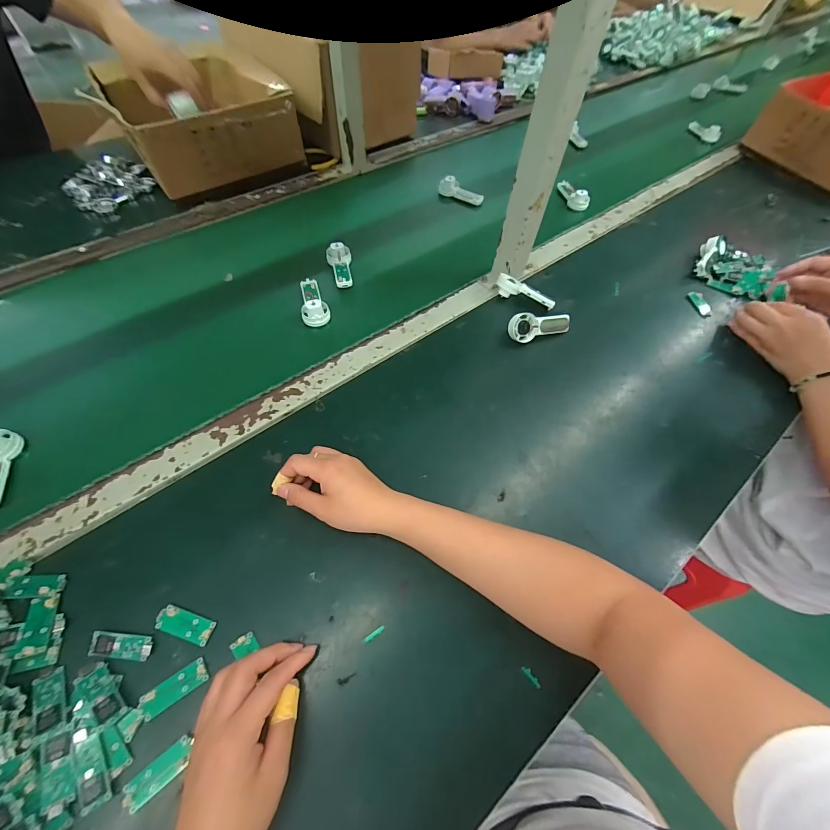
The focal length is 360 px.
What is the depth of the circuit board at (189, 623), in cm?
32.1
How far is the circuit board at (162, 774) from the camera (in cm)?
27.2
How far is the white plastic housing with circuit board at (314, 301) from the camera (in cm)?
54.3
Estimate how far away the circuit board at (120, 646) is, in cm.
30.9
